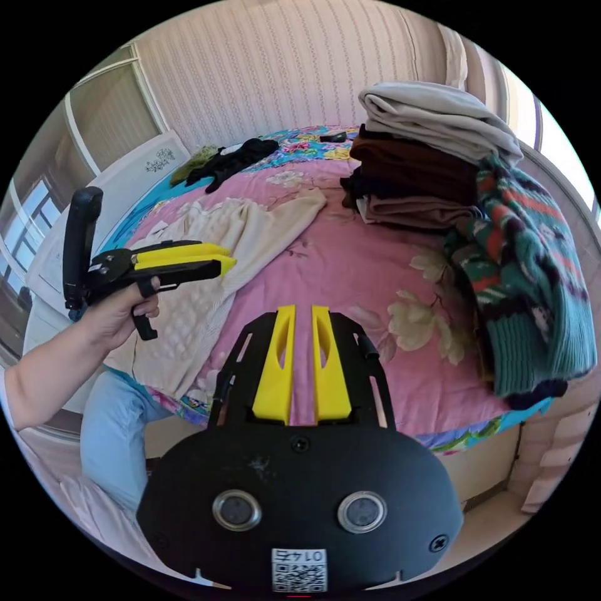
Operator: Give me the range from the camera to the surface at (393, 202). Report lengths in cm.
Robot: ~27.7 cm.
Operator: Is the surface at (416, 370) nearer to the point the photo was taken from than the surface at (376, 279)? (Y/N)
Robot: Y.
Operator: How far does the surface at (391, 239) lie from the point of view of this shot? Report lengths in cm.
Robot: ~31.2 cm.
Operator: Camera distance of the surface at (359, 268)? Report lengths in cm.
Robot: ~29.1 cm.
